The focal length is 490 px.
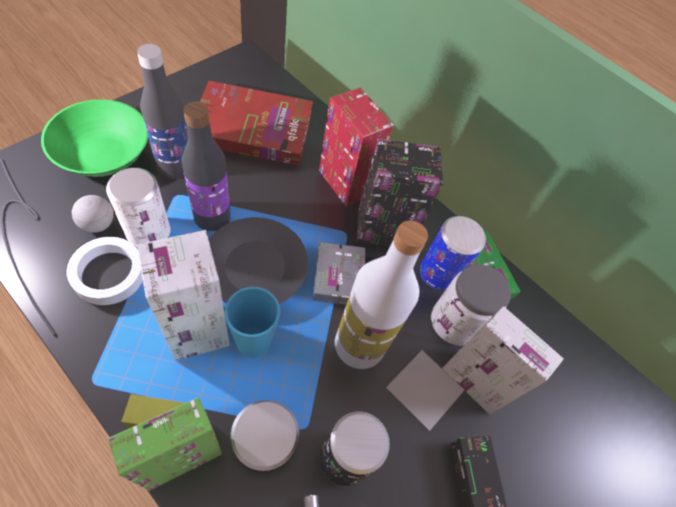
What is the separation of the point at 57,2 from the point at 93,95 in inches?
24.87

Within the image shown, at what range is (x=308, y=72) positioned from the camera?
1159 millimetres

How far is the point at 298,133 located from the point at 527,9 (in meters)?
0.412

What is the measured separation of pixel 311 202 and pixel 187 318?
0.343 meters

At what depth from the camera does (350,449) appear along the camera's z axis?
1.767 feet

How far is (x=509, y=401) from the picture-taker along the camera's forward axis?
0.646m

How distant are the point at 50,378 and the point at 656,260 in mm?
1493

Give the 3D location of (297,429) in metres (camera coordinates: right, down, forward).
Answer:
(-0.052, 0.224, 0.626)

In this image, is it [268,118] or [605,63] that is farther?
[268,118]

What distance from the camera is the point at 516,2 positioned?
72.0cm

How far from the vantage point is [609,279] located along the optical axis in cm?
85.5

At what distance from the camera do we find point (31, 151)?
0.832 m

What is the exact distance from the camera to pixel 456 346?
0.751 metres

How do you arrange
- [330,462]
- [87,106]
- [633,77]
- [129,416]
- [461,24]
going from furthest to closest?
1. [87,106]
2. [461,24]
3. [633,77]
4. [129,416]
5. [330,462]

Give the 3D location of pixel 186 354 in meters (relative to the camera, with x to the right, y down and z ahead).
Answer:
(-0.208, 0.138, 0.677)

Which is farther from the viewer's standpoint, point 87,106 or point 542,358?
point 87,106

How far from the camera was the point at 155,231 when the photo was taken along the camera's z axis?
0.732 metres

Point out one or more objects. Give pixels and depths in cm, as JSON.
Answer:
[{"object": "box", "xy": [502, 362], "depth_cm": 60.5}, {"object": "bowl", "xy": [95, 138], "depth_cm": 85.8}]
